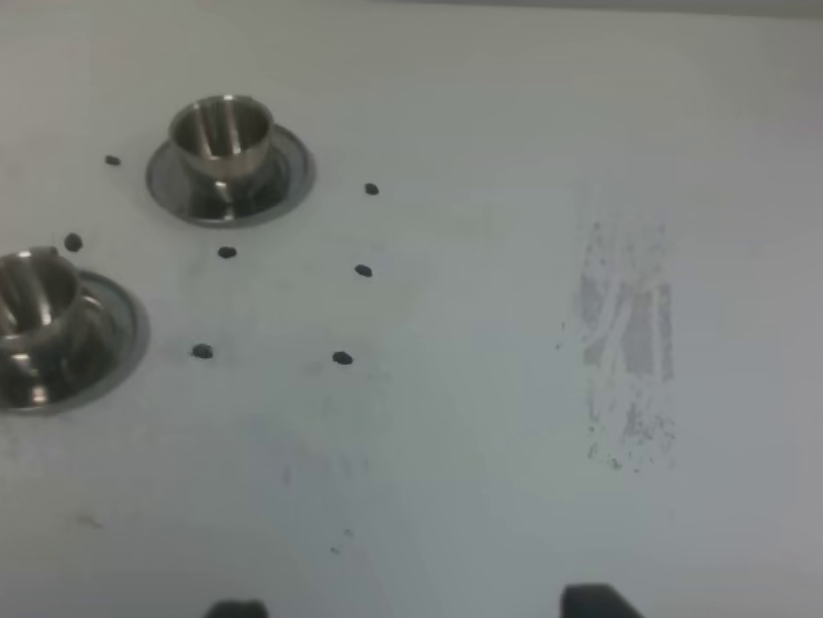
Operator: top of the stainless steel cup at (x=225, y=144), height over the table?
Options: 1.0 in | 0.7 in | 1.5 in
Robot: 1.5 in
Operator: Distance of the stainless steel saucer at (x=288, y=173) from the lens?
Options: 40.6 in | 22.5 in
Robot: 22.5 in
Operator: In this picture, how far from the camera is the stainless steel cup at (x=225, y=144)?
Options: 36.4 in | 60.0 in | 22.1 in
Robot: 22.1 in
